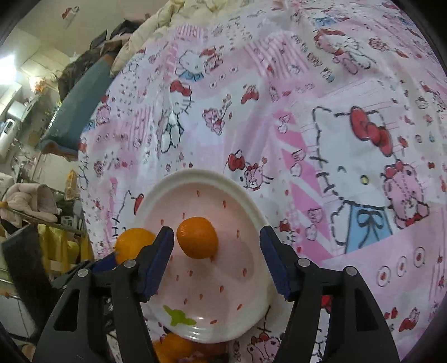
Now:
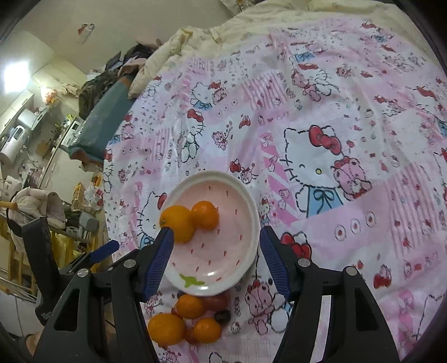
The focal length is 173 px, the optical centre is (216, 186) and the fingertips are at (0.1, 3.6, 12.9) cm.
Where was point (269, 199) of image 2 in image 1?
[291, 224]
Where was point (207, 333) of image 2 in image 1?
out of view
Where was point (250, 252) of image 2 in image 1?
[257, 297]
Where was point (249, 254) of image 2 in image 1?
[257, 299]
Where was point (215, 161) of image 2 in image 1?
[207, 152]
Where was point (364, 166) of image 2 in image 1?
[421, 180]
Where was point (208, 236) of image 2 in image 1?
[198, 261]
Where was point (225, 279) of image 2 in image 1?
[222, 325]
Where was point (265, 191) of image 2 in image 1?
[286, 208]
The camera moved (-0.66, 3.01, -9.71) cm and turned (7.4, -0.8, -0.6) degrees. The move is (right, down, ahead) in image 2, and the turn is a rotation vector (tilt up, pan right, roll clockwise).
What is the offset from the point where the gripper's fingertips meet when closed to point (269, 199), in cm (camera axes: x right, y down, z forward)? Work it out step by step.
In image 1: (291, 224)
Lens distortion: small
With the camera's turn undone = (291, 224) rotated by (-7.4, 0.8, 0.6) degrees = (296, 249)
Shift in y = 249 - 199 = 50 px
Pixels from centre = 249 - 186 = 63 px
Depth = (focal length * move down - pixels from centre * move ahead) / shift = (173 * 3.01 - 63 * (-9.71)) / 50 = (520.73 - (-611.73)) / 50 = 1132.46 / 50 = 22.6 cm
Right of the camera: about 7.1 cm
Down from the camera: about 1.8 cm
Offset = (right, down, depth) - fingertips = (7.1, 1.8, 22.6) - (0.1, 3.6, 12.9) = (7.0, -1.8, 9.7) cm
Would the fingertips close on that exact spot? no
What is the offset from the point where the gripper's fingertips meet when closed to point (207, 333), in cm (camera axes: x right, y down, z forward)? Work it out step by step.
In image 1: out of view, so can't triangulate
Depth by eye: about 16.8 cm
Right of the camera: about -1.3 cm
Down from the camera: about 19.7 cm
Offset = (right, down, depth) - fingertips = (-1.3, 19.7, 16.8) - (0.1, 3.6, 12.9) = (-1.4, 16.1, 3.9) cm
Would the fingertips close on that exact spot? no
